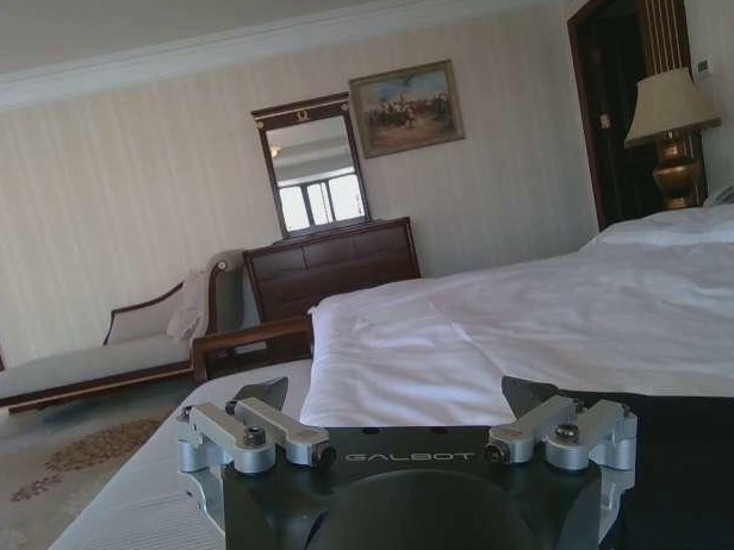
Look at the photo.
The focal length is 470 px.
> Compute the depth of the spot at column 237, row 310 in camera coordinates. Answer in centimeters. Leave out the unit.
336.2
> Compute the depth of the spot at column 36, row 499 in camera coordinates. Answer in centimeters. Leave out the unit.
202.1
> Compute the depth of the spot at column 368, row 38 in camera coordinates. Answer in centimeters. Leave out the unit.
358.9
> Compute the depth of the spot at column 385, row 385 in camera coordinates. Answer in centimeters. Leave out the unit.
71.3
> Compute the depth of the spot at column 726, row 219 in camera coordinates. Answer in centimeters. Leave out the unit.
135.0
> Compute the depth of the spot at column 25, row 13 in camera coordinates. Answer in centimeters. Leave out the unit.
285.4
